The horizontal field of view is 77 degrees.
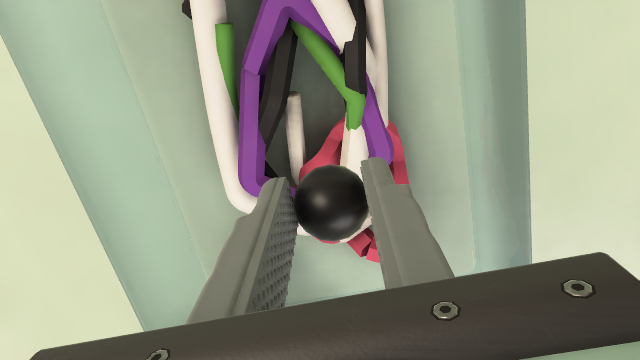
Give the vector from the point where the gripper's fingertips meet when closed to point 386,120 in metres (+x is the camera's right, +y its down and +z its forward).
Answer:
(0.039, -0.044, 0.074)

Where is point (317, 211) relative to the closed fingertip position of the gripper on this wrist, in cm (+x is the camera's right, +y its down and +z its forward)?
(-0.5, 0.8, -1.5)

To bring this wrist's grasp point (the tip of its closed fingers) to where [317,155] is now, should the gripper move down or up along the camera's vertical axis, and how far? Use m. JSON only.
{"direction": "up", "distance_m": 0.022}

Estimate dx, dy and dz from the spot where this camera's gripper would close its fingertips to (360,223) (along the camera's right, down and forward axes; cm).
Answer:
(1.4, 1.4, -0.7)

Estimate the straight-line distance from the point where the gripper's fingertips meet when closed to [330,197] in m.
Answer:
0.02

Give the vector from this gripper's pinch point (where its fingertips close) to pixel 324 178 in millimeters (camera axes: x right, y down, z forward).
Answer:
(-2, -6, -12)

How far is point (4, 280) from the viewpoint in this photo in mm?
358

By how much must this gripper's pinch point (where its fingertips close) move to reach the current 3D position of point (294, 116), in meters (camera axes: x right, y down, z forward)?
(-0.020, -0.047, 0.074)

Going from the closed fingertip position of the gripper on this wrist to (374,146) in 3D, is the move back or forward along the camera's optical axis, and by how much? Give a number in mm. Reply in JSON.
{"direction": "forward", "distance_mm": 70}

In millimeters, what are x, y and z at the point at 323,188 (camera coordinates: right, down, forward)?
(1, 4, 171)

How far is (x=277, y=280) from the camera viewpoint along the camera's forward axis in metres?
0.13

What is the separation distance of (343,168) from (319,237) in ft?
0.11

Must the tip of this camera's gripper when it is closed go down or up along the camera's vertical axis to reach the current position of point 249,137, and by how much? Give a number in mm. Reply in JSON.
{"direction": "up", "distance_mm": 33}

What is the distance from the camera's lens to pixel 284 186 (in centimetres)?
17.4

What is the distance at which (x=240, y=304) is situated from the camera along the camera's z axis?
0.10 meters

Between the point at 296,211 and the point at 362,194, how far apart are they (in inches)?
1.20

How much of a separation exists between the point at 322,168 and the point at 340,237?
32mm

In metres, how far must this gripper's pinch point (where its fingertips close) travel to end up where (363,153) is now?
0.08

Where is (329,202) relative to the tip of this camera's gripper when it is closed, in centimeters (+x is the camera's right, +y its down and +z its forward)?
(0.0, 0.4, -1.7)

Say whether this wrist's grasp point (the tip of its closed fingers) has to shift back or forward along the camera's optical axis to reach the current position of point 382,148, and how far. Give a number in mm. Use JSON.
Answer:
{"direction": "forward", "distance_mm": 70}
